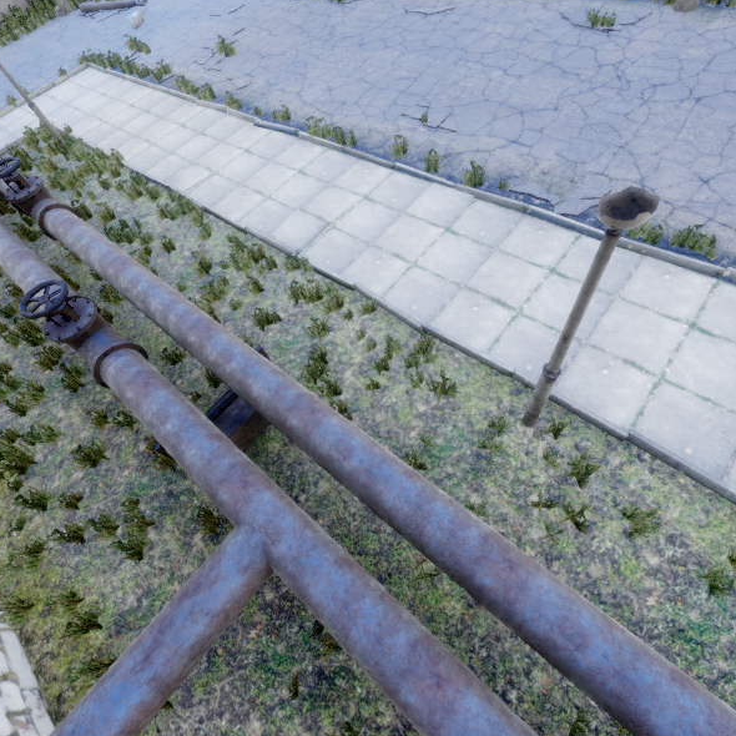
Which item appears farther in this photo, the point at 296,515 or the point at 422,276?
the point at 422,276

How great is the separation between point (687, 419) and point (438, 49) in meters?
11.4

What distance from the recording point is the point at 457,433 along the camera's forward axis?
17.5ft

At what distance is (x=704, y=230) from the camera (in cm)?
642

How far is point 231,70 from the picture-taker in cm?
1247

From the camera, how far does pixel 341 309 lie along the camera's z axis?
22.2 ft

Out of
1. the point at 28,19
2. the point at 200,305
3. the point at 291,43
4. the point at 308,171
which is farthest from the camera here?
the point at 28,19

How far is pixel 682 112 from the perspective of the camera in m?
7.97

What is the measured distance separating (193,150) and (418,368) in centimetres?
905

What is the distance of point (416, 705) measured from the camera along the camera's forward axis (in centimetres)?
301

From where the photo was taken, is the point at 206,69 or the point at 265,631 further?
the point at 206,69

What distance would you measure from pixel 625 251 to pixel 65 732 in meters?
8.80

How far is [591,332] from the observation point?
5.80 m

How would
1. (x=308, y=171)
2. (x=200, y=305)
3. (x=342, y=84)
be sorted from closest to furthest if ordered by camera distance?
(x=200, y=305) < (x=308, y=171) < (x=342, y=84)

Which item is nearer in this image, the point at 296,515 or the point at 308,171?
the point at 296,515

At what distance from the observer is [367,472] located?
395 centimetres

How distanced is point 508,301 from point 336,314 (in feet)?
9.08

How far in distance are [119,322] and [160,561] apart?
4.63 metres

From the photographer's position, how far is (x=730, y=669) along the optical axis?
378 centimetres

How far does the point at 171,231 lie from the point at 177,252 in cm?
81

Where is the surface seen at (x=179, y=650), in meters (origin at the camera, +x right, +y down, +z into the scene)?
(-1.66, 2.48, 3.47)

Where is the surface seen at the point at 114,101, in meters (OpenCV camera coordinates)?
(-8.40, -8.80, 12.98)

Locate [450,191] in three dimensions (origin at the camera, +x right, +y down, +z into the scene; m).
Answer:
(1.61, -3.44, 7.80)
